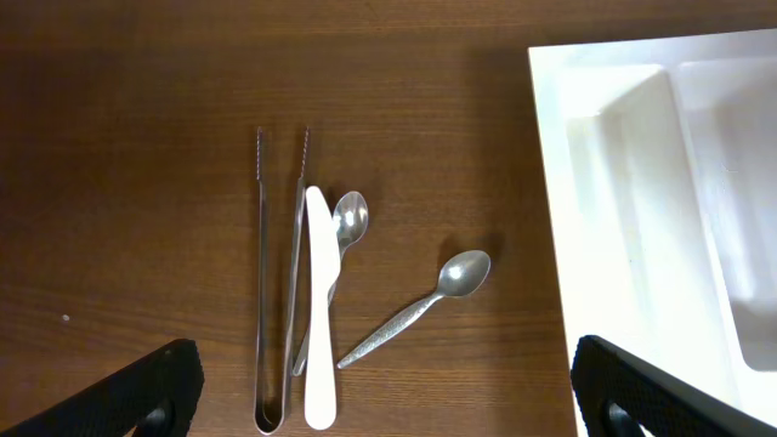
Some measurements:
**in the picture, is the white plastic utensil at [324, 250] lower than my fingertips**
No.

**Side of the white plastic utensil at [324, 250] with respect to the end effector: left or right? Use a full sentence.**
To grasp the white plastic utensil at [324, 250], the jaws have to slide left.

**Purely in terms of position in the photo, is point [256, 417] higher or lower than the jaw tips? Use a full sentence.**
Point [256, 417] is lower in the photo.

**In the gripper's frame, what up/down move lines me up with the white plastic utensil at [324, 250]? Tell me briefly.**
It's 8 cm down.

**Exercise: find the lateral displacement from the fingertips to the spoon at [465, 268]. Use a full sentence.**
Lining my fingers up with the spoon at [465, 268] takes a sideways move of 5 cm to the right.

